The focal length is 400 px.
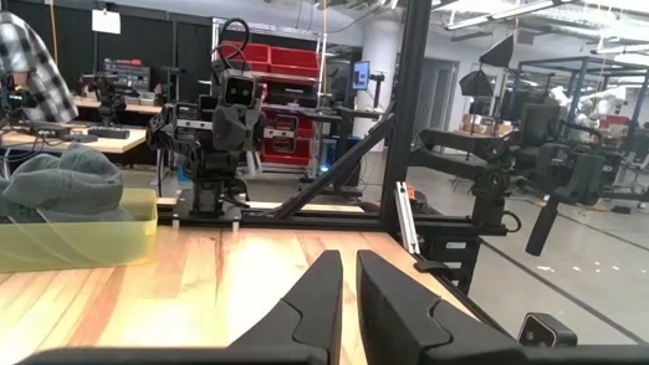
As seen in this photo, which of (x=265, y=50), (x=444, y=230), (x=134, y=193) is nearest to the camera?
(x=134, y=193)

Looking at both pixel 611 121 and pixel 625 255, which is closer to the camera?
pixel 625 255

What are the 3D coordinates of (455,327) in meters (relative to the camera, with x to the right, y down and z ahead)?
(0.021, 0.023, 0.063)

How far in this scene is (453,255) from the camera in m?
0.84

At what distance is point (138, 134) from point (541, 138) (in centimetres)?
203.5

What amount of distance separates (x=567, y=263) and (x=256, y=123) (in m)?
3.41

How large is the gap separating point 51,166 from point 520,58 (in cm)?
536.8

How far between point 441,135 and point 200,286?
0.61 m

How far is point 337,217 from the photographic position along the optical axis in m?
0.85

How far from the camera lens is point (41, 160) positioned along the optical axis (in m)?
0.55

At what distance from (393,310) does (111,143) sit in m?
2.17

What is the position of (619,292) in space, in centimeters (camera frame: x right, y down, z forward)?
(206.6, 77.1, 281.0)

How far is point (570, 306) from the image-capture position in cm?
254.6

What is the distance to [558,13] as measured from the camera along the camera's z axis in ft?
15.62

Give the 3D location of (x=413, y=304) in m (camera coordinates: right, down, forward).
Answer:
(0.016, 0.022, 0.072)

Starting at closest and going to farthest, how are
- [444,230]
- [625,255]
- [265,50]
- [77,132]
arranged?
1. [444,230]
2. [77,132]
3. [625,255]
4. [265,50]

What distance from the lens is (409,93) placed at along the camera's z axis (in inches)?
31.03

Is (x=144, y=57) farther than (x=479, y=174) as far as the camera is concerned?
Yes

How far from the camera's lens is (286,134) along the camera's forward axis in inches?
180.38

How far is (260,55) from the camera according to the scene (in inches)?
175.01

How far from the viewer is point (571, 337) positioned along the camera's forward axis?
16.00 inches

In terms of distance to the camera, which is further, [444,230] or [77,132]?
[77,132]

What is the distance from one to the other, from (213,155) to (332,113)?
3.67 m
